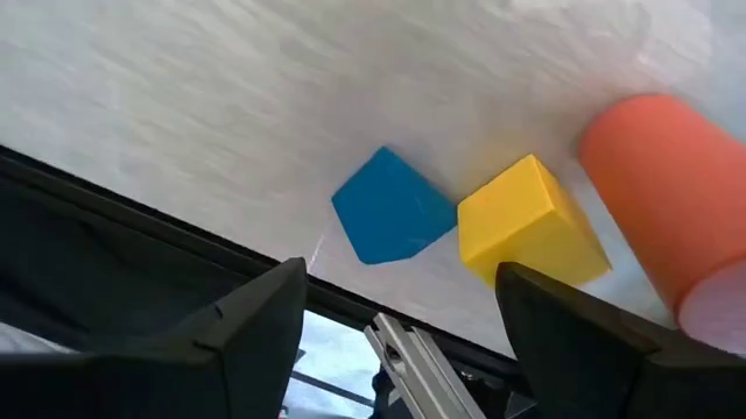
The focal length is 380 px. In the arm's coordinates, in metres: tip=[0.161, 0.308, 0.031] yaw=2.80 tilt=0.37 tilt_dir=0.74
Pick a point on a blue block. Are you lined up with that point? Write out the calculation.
Blue block: pixel (391, 208)
Going straight down, the gripper lands at: (412, 244)
Error right in the picture ≈ -0.008 m
Error up in the picture ≈ 0.008 m
Picture right, in the arm's axes = (cos(yaw), sin(yaw)) = (cos(2.80), sin(2.80)) = (-0.942, 0.335)
Picture up, in the arm's axes = (-sin(yaw), cos(yaw)) = (-0.335, -0.942)
Move = error right × picture right + error up × picture up = -0.008 × (-0.942, 0.335) + 0.008 × (-0.335, -0.942) = (0.005, -0.010) m
Target = tip + move = (0.161, 0.308) + (0.005, -0.010) = (0.166, 0.298) m
Distance to move = √(0.005² + (-0.010)²) = 0.011 m
Lined up (within 0.02 m)? 0.011 < 0.02, so yes
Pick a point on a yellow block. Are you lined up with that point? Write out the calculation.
Yellow block: pixel (532, 222)
Going straight down, the gripper lands at: (412, 244)
Error right in the picture ≈ 0.029 m
Error up in the picture ≈ 0.023 m
Picture right, in the arm's axes = (cos(yaw), sin(yaw)) = (cos(2.80), sin(2.80)) = (-0.942, 0.335)
Picture up, in the arm's axes = (-sin(yaw), cos(yaw)) = (-0.335, -0.942)
Move = error right × picture right + error up × picture up = 0.029 × (-0.942, 0.335) + 0.023 × (-0.335, -0.942) = (-0.035, -0.012) m
Target = tip + move = (0.161, 0.308) + (-0.035, -0.012) = (0.126, 0.296) m
Distance to move = √((-0.035)² + (-0.012)²) = 0.037 m
Lined up (within 0.02 m)? 0.037 ≥ 0.02, so no
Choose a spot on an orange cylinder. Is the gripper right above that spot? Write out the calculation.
Orange cylinder: pixel (666, 192)
Going straight down, the gripper lands at: (412, 244)
Error right in the picture ≈ 0.052 m
Error up in the picture ≈ 0.036 m
Picture right, in the arm's axes = (cos(yaw), sin(yaw)) = (cos(2.80), sin(2.80)) = (-0.942, 0.335)
Picture up, in the arm's axes = (-sin(yaw), cos(yaw)) = (-0.335, -0.942)
Move = error right × picture right + error up × picture up = 0.052 × (-0.942, 0.335) + 0.036 × (-0.335, -0.942) = (-0.061, -0.016) m
Target = tip + move = (0.161, 0.308) + (-0.061, -0.016) = (0.100, 0.292) m
Distance to move = √((-0.061)² + (-0.016)²) = 0.063 m
Lined up (within 0.02 m)? 0.063 ≥ 0.02, so no
